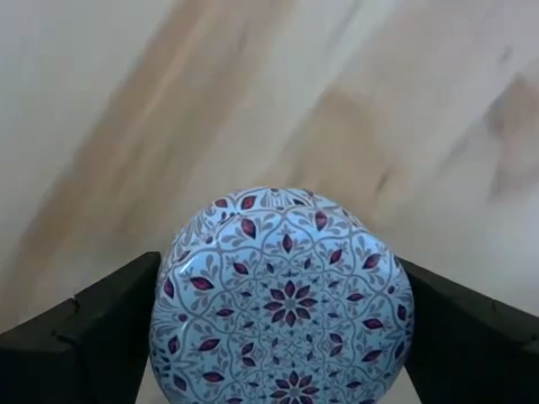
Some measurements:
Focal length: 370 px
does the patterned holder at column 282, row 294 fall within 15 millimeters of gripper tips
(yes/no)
no

